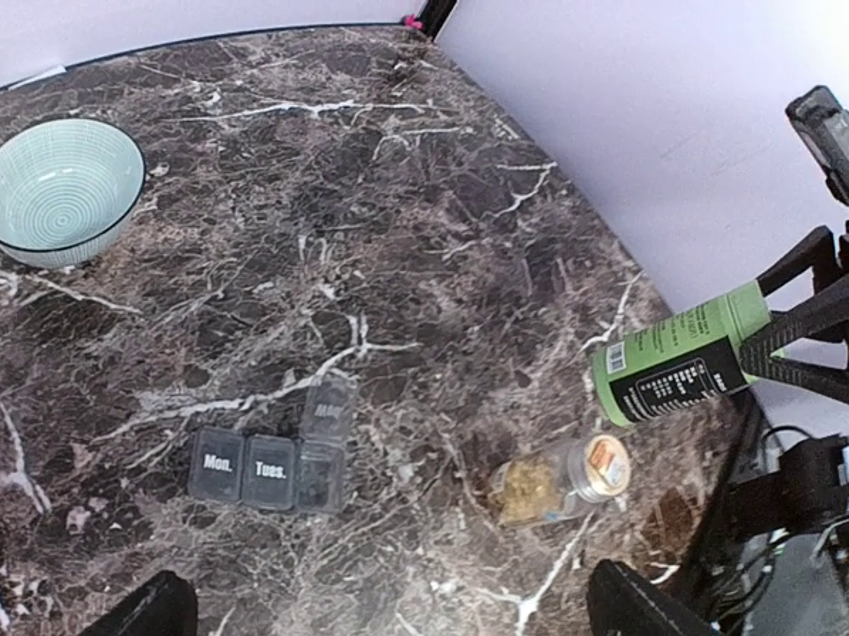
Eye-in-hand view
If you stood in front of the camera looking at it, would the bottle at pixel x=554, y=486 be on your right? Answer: no
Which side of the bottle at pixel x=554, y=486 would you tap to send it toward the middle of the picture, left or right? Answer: right
